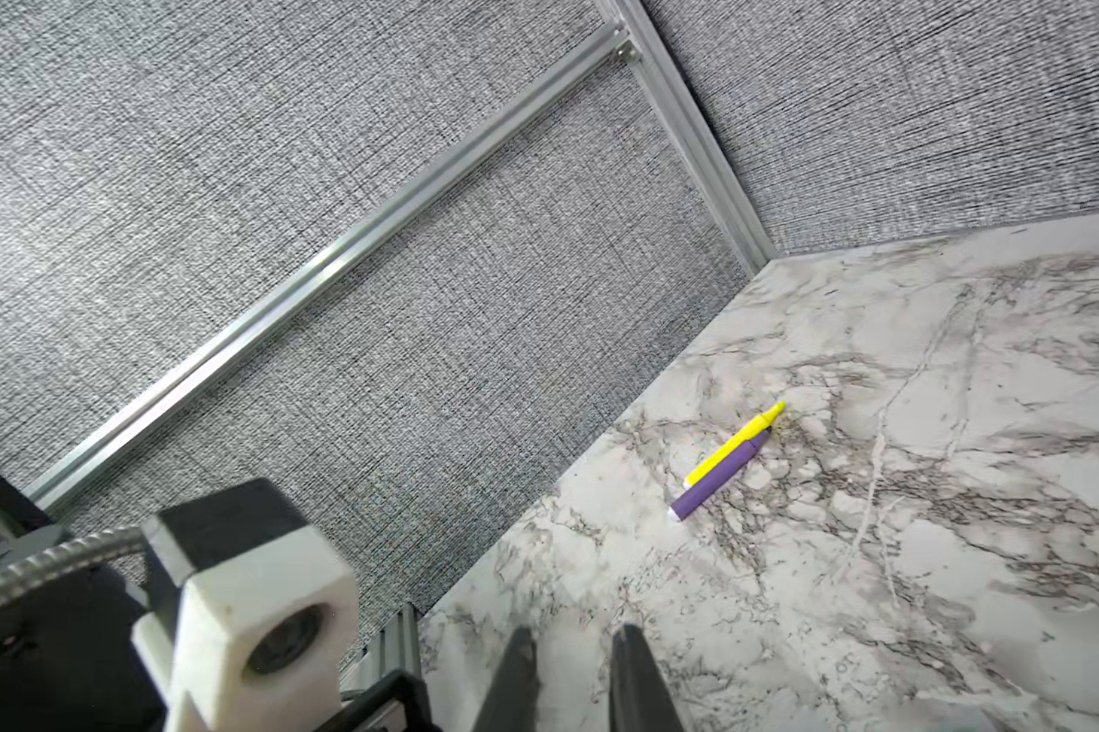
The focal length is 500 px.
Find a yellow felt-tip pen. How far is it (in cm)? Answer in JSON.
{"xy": [762, 420], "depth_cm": 48.0}
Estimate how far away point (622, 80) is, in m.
0.745
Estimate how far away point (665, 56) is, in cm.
73.0
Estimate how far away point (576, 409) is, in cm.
76.5
